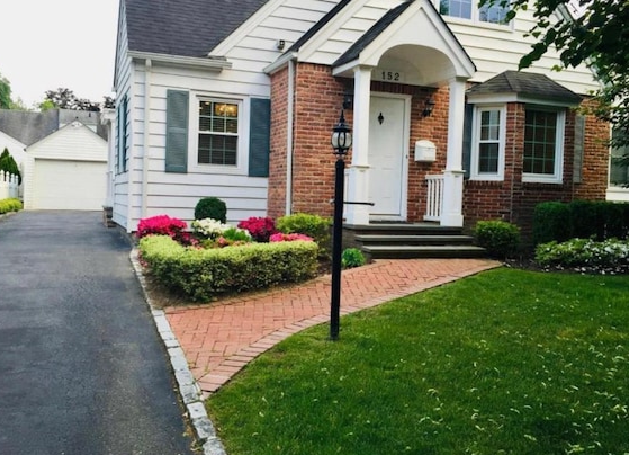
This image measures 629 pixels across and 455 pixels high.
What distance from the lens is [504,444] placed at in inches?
139

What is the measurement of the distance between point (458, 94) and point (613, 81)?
8.69 ft

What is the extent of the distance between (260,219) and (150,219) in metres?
1.88

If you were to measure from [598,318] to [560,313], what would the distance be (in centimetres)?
37

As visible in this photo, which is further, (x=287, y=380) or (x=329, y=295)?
(x=329, y=295)

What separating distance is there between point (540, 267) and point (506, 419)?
19.3 ft

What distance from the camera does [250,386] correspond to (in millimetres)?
4507

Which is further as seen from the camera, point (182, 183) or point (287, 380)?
point (182, 183)

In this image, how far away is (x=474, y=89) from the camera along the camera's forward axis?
11775 mm

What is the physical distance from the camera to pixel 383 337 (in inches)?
219

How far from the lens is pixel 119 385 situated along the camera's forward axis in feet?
15.6

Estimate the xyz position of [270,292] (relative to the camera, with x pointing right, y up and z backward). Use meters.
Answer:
(-0.57, -0.84, -7.67)

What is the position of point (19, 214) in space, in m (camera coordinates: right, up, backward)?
(-11.20, 0.49, -22.55)

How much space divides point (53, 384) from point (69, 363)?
1.59 feet

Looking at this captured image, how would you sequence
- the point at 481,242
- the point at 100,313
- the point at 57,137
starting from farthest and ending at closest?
the point at 57,137 → the point at 481,242 → the point at 100,313

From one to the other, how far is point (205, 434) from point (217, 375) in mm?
973

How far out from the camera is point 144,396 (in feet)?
14.9

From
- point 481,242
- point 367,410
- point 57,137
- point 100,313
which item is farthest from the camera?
point 57,137

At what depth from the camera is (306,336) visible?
568 centimetres

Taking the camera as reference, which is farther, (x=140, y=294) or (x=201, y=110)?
(x=201, y=110)

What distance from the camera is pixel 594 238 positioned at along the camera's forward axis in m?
10.3

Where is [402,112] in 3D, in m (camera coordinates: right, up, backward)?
(1.79, 2.35, -11.88)

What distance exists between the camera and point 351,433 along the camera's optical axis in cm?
367
